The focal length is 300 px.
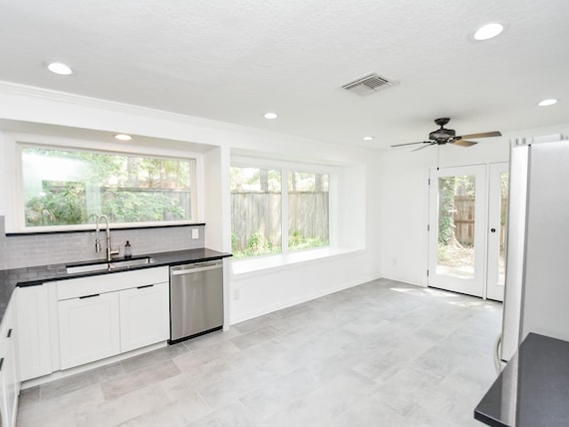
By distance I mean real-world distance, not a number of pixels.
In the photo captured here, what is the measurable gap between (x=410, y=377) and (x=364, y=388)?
18.1 inches

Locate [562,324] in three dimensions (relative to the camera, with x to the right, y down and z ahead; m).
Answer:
(1.18, 0.47, 1.31)

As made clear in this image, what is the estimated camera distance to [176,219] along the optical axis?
12.1 feet

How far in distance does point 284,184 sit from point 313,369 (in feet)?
9.37

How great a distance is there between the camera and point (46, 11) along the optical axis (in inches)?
55.3

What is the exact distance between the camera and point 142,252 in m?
3.35

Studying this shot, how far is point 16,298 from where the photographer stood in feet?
7.09

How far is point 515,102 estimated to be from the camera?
2.91m

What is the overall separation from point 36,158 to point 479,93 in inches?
163

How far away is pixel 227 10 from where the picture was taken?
145 centimetres

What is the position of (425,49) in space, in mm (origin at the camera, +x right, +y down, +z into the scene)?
(864, -1013, 1868)

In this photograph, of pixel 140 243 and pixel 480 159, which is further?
pixel 480 159

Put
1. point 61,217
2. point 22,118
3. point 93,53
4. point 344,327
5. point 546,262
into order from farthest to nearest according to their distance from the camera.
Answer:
1. point 344,327
2. point 61,217
3. point 22,118
4. point 93,53
5. point 546,262

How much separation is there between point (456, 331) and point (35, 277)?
4.22 meters

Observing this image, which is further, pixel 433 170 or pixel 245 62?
pixel 433 170

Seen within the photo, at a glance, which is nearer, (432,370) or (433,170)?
(432,370)

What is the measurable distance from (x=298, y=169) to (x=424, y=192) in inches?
86.0

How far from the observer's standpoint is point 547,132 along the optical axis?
3.99 meters

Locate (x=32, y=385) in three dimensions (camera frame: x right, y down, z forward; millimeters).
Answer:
(-2065, 1406, 2339)

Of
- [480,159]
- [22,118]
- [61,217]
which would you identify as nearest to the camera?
[22,118]

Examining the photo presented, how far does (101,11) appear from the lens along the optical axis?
1.42 metres

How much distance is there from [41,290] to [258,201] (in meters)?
2.86

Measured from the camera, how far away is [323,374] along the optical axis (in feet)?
8.50
